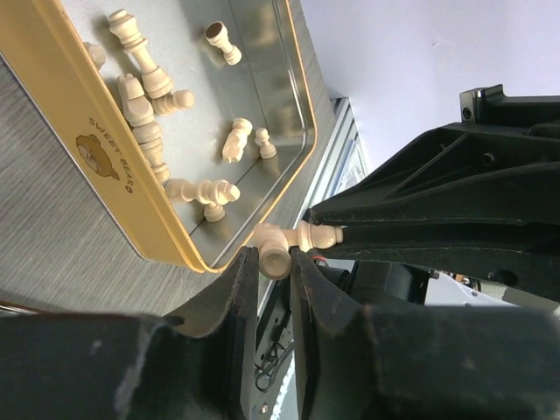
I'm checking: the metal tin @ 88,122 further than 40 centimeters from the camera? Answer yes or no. No
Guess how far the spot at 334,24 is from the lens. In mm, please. Roughly 450 millimeters
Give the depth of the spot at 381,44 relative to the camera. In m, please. Roughly 0.45 meters
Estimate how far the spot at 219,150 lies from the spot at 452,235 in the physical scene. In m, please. Roughly 0.20 meters
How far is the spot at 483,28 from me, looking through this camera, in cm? Roughly 40 centimeters
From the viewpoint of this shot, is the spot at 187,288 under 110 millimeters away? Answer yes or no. No
